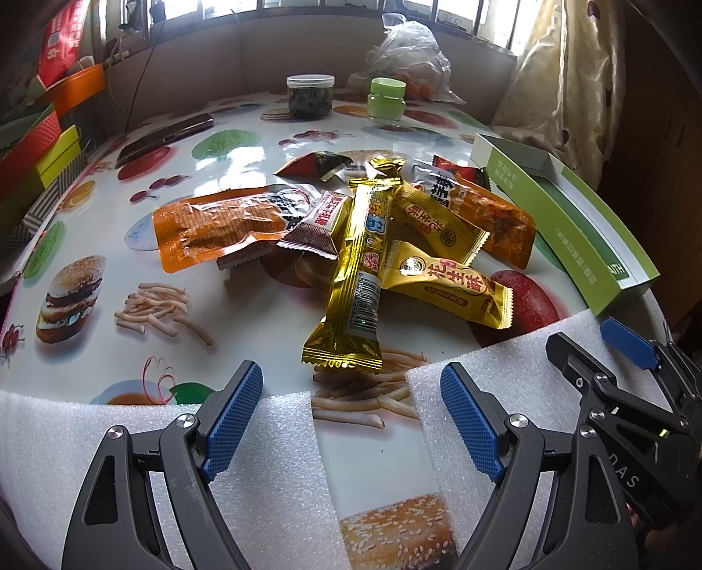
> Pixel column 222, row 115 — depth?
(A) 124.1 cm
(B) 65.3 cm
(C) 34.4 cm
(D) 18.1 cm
(C)
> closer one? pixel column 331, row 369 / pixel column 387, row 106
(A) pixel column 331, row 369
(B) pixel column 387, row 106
(A)
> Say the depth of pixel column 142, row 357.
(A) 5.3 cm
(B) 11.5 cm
(B)
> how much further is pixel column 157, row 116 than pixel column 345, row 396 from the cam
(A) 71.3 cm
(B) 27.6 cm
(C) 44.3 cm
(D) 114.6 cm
(B)
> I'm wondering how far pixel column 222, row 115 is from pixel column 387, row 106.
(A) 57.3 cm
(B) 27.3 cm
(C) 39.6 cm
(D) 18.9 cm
(B)
